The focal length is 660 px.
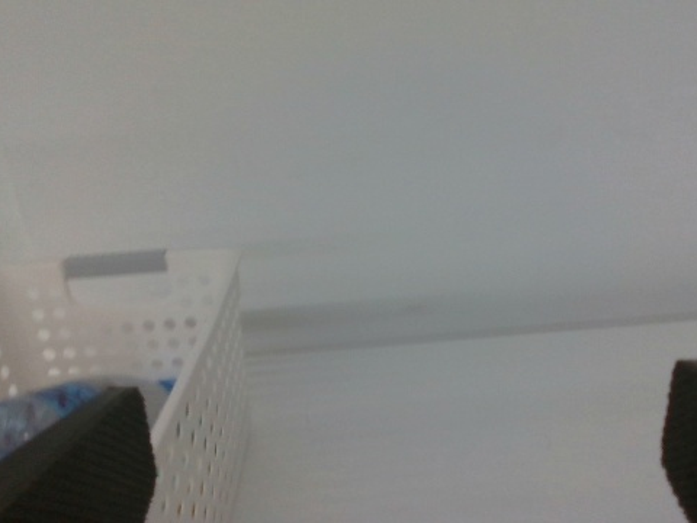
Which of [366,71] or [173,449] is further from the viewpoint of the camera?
[366,71]

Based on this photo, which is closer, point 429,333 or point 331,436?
point 331,436

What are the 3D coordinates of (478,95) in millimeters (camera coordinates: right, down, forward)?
(113, -145, 570)

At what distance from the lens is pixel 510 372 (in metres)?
0.56

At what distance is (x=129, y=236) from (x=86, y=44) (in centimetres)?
16.9

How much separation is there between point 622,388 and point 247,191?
36.3 cm

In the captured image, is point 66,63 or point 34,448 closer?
point 34,448

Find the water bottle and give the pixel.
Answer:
(3, 427)

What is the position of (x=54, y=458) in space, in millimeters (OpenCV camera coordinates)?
(-40, 27, 93)

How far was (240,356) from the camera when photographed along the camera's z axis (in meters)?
0.47

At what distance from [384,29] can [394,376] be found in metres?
0.29

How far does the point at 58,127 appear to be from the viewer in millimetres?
576

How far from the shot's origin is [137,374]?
0.51m

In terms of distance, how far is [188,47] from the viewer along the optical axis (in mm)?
549

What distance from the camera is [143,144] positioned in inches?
22.97

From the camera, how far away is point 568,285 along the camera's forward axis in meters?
0.66

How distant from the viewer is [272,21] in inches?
21.29

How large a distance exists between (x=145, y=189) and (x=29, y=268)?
151mm
